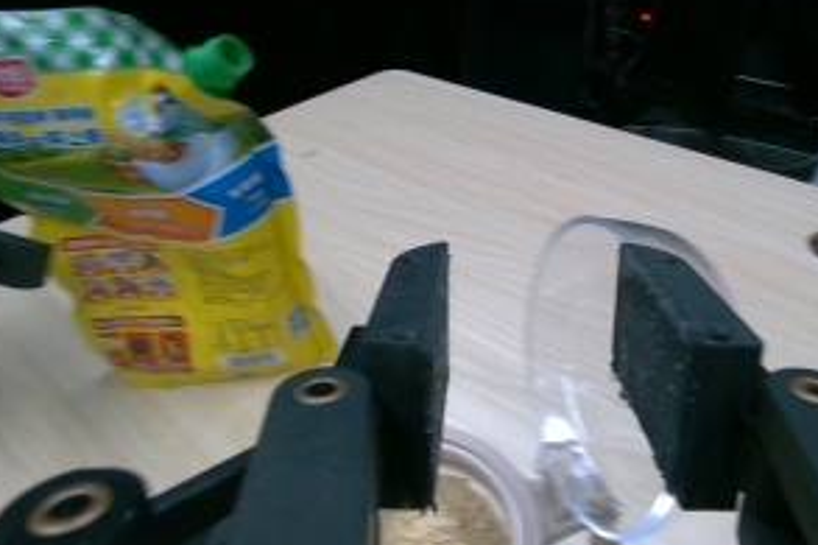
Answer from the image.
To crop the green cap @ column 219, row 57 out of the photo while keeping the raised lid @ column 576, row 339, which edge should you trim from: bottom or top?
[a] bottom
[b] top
[b]
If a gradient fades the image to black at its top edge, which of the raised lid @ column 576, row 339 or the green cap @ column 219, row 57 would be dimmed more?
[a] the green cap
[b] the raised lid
[a]
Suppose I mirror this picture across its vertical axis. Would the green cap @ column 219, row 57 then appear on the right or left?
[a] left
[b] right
[b]
